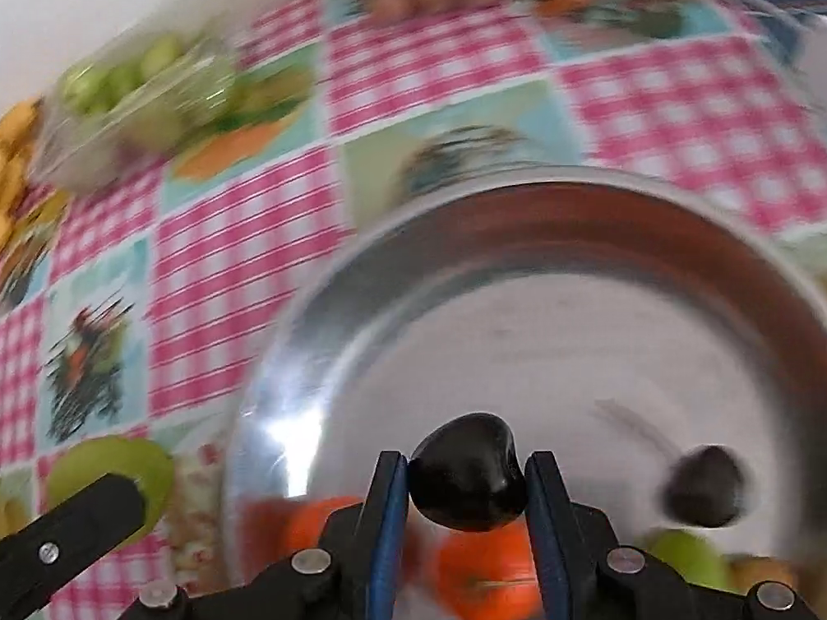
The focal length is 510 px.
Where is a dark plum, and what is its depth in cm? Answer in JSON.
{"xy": [468, 472], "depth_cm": 10.7}
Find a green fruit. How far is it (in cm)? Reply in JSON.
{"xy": [690, 558], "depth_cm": 12.9}
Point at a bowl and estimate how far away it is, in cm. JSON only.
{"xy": [628, 233], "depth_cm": 17.8}
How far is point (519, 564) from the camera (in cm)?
13.6
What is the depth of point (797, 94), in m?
0.199
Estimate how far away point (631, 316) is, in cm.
18.1
